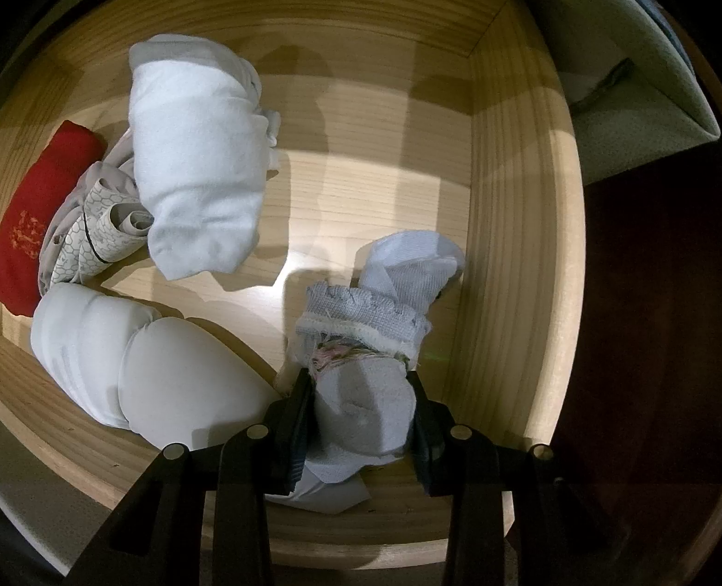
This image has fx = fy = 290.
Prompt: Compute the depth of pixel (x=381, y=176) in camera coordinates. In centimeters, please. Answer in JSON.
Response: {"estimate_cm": 12.4}

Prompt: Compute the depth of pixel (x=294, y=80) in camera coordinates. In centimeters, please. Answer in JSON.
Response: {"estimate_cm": 11.9}

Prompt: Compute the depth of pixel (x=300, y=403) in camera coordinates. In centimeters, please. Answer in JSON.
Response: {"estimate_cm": 8.8}

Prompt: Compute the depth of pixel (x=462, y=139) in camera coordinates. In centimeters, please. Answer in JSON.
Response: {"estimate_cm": 13.0}

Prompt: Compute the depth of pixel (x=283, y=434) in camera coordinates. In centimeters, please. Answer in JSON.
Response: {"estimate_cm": 7.5}

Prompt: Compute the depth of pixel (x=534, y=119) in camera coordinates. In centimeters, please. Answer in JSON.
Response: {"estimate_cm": 9.1}

